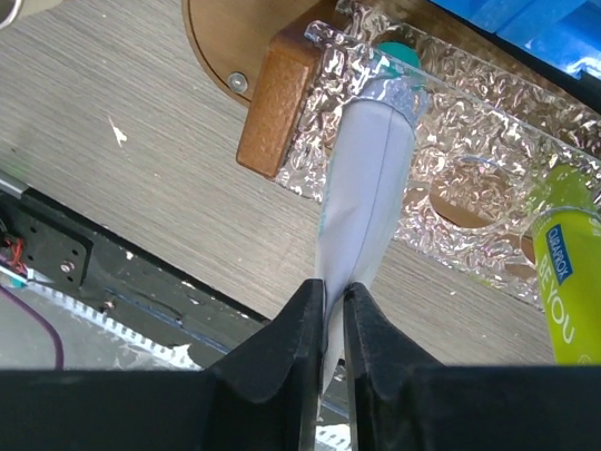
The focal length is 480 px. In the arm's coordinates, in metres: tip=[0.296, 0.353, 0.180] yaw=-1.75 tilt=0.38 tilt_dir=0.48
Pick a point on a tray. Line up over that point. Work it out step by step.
Tray: at (232, 0)
Going straight down, the gripper lands at: (400, 108)
Gap right in the picture ≈ -0.087 m
Gap up in the picture ≈ 0.059 m
Picture right, in the arm's axes = (cos(yaw), sin(yaw)) = (cos(-1.75), sin(-1.75)) = (-0.178, -0.984)
Picture up, in the arm's axes = (-sin(yaw), cos(yaw)) = (0.984, -0.178)
Move = gap right · picture right + gap up · picture up = -0.087 · (-0.178, -0.984) + 0.059 · (0.984, -0.178) = (0.074, 0.075) m
Target = tip + move = (0.296, 0.353) + (0.074, 0.075) = (0.370, 0.428) m
Distance to move = √(0.074² + 0.075²) = 0.105 m
Lined up before the move (within 0.02 m)? 0.105 ≥ 0.02, so no
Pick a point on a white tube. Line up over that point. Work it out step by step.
White tube: at (370, 177)
Going straight down, the gripper lands at: (400, 108)
Gap right in the picture ≈ 0.007 m, ignoring height (the point only appears left of the landing spot because of the viewpoint)
Gap up in the picture ≈ 0.025 m, ignoring height (the point only appears below the landing spot because of the viewpoint)
Picture right, in the arm's axes = (cos(yaw), sin(yaw)) = (cos(-1.75), sin(-1.75)) = (-0.178, -0.984)
Picture up, in the arm's axes = (-sin(yaw), cos(yaw)) = (0.984, -0.178)
Move = gap right · picture right + gap up · picture up = 0.007 · (-0.178, -0.984) + 0.025 · (0.984, -0.178) = (0.023, -0.011) m
Target = tip + move = (0.296, 0.353) + (0.023, -0.011) = (0.319, 0.342) m
Distance to move = √(0.023² + (-0.011)²) = 0.025 m
Lined up before the move (within 0.02 m)? 0.025 ≥ 0.02, so no
